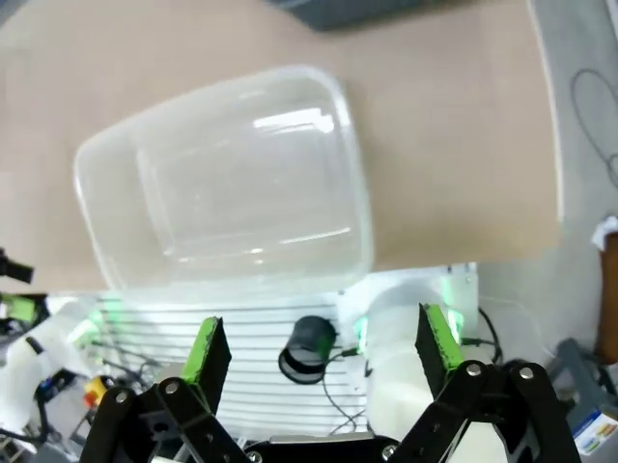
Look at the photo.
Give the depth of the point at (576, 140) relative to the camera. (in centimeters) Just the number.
104.0
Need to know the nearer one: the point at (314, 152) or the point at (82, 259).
point at (314, 152)
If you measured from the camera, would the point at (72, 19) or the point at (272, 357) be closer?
point at (72, 19)
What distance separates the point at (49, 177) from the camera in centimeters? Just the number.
48.9
